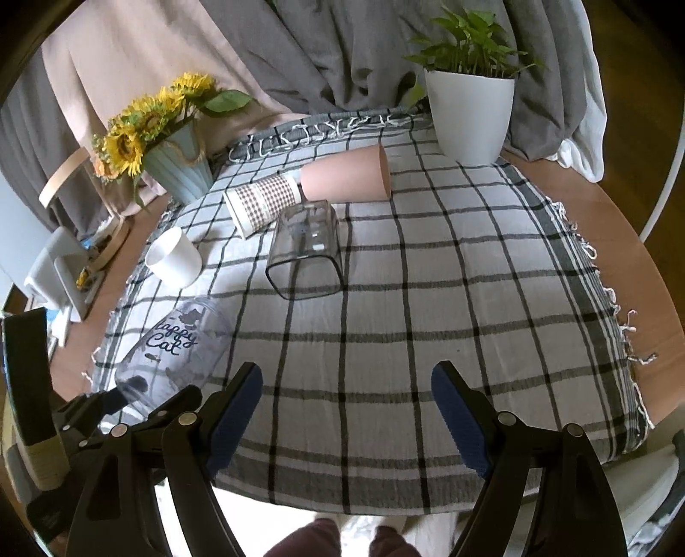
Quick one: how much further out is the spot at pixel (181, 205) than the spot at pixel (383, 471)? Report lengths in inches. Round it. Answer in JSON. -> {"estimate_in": 13}
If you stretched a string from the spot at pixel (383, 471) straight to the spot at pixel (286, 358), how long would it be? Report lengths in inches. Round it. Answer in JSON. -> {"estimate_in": 5}
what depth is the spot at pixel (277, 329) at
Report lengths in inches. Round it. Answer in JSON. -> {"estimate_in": 10}
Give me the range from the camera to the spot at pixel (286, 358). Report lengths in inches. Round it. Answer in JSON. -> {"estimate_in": 9}
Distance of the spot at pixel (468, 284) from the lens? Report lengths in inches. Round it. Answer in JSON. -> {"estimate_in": 9}
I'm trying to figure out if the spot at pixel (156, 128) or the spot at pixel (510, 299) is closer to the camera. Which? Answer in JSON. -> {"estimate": "spot at pixel (510, 299)"}
